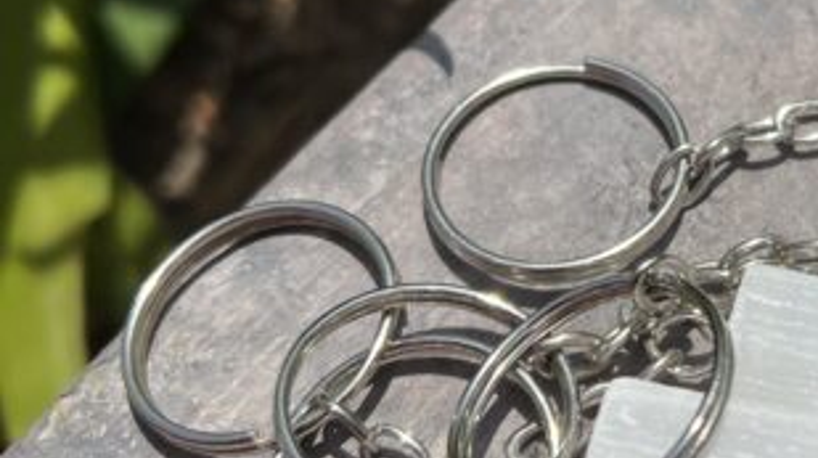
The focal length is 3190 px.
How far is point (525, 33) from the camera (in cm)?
33.2
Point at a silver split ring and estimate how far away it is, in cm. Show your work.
Position in the image: (199, 266)
Edges: (133, 411), (348, 213)
Size in pixels = √((348 - 133)² + (411 - 213)²) = 292 px
True size ≈ 2.9 cm
Depth = focal length · true size / size in pixels = 3190 · 2.9 / 292 = 31.7 cm
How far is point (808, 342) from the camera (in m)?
0.296
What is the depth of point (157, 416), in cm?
30.3
